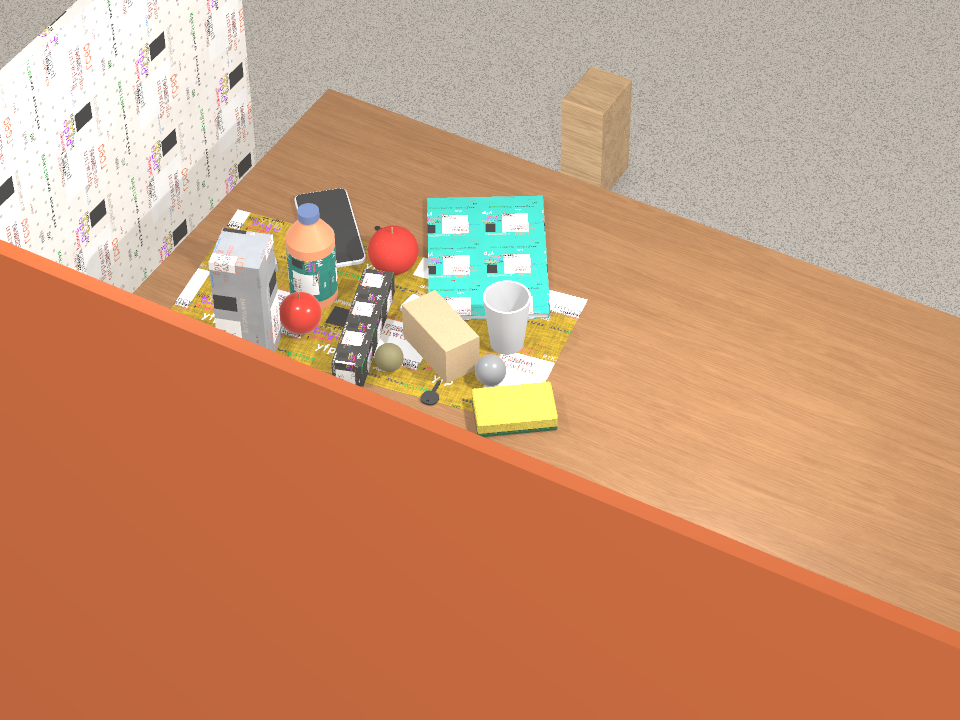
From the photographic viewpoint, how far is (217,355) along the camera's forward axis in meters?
2.914

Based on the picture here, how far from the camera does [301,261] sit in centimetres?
356.2

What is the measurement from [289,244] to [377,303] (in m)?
0.145

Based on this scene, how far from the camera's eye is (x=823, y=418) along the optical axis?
347.1cm

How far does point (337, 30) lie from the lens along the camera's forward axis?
220.51 inches

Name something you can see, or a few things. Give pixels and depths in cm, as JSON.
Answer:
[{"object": "sponge", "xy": [514, 409], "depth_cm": 345.2}, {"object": "ball", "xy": [490, 370], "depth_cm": 348.8}]

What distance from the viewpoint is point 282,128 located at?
5370 millimetres

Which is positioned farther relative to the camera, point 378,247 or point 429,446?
point 378,247

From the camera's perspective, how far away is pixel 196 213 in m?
4.074

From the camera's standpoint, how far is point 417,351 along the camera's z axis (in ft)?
11.691

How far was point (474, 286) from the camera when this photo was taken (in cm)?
364.2

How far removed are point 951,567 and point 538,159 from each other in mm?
2171

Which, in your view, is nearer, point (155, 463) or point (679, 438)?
point (155, 463)

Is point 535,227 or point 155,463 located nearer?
point 155,463

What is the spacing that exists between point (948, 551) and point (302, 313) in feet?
3.042

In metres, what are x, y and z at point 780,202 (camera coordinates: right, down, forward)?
(0.601, -0.315, 5.195)

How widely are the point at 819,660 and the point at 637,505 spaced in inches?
9.80

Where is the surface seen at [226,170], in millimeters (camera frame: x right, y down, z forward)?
(-401, -300, 4112)
